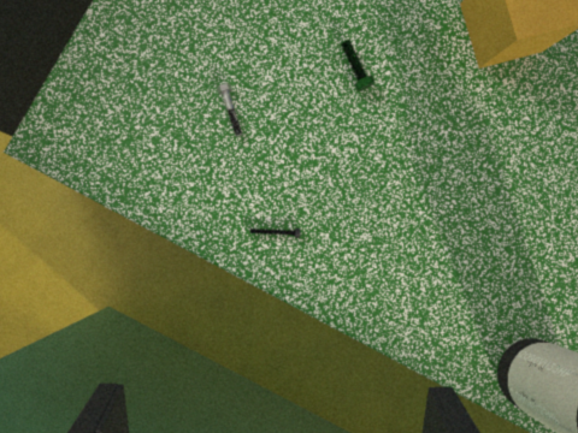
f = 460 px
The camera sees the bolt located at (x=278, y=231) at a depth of thirty-four centimetres.
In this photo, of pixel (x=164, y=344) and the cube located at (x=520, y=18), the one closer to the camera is the cube located at (x=520, y=18).
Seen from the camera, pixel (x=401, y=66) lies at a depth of thirty-six centimetres.
